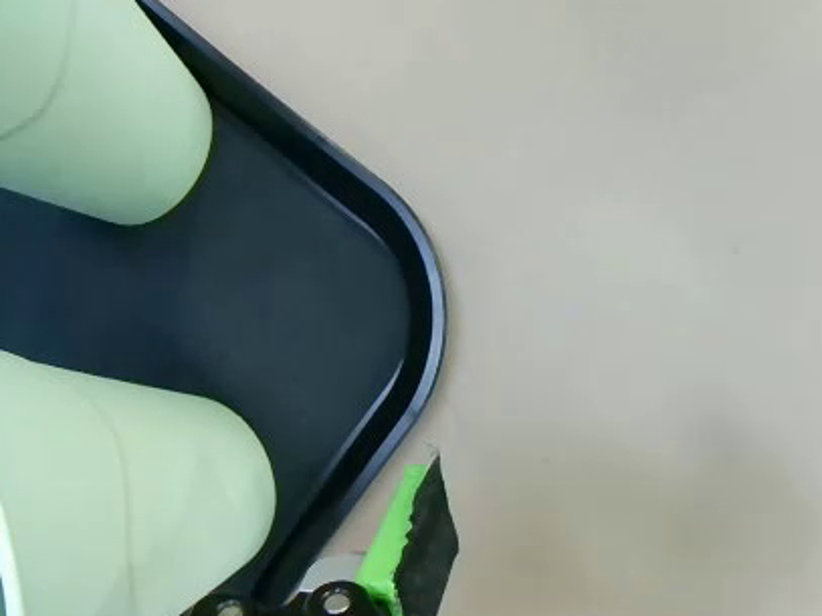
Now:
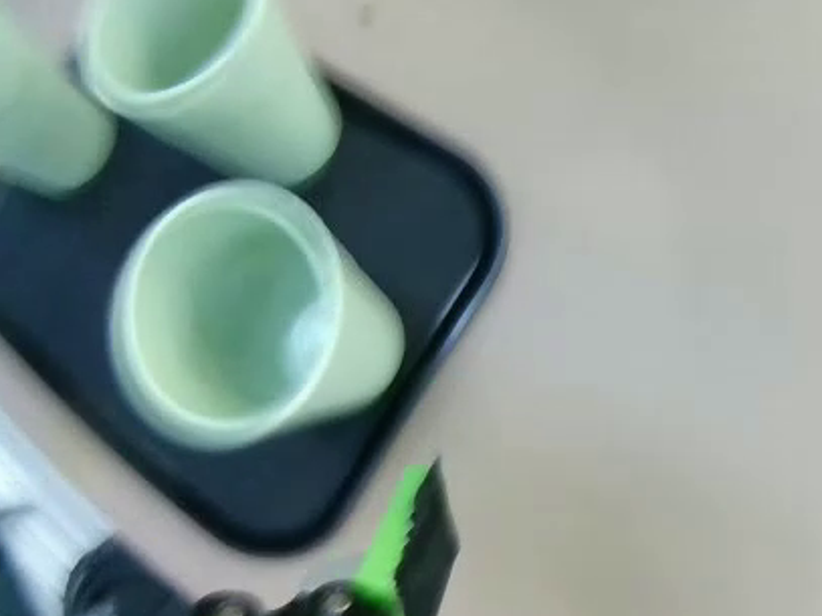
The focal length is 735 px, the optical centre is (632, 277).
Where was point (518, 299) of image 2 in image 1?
[462, 431]
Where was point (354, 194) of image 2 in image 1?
[227, 237]
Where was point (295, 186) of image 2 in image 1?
[147, 225]
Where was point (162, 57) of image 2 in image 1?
out of view
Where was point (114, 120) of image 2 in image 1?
out of view
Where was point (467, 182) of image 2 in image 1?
[397, 234]
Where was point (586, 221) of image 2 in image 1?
[581, 312]
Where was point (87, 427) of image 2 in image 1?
out of view
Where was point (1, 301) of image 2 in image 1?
out of view
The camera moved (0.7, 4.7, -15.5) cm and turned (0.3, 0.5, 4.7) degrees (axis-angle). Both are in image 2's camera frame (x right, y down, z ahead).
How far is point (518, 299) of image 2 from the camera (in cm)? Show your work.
In image 1: (462, 431)
Lens distortion: small
Corrected for the turn = (462, 431) rotated by (-0.3, -0.5, -4.7) degrees = (468, 449)
Parallax in y = 449 − 299 = 150 px
Pixels from centre = 449 − 277 = 172 px
Depth = (focal length × move down − pixels from centre × move ahead) / parallax = (735 × 4.7 − 172 × (-15.5)) / 150 = (3454.5 − (-2666)) / 150 = 6120.5 / 150 = 40.8 cm
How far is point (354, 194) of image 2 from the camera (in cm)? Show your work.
In image 1: (227, 237)
Lens distortion: too large to triangulate
Depth ≈ 39.7 cm
